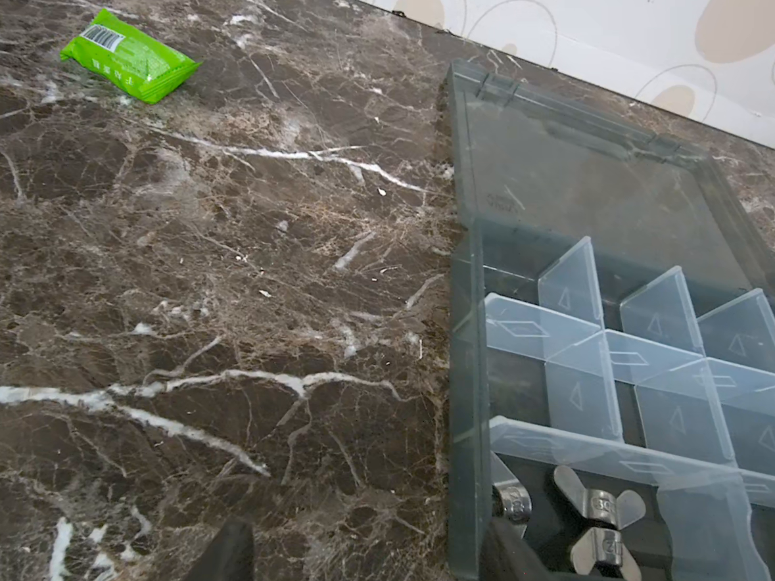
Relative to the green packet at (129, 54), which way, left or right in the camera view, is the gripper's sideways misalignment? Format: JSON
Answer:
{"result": "right"}
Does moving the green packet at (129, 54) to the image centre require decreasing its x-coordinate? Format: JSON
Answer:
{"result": "no"}
